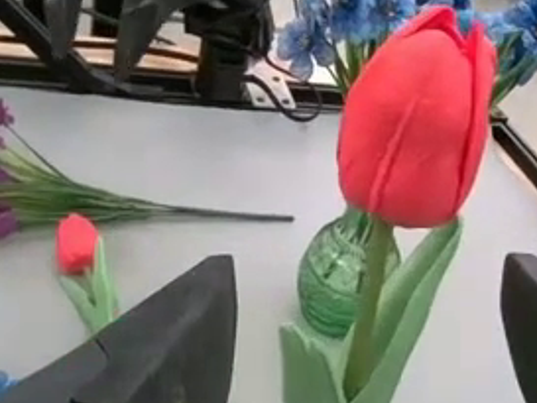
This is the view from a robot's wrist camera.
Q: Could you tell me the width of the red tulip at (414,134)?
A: 30 mm
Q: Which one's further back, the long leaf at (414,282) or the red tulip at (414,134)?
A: the long leaf
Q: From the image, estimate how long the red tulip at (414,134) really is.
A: 46 mm
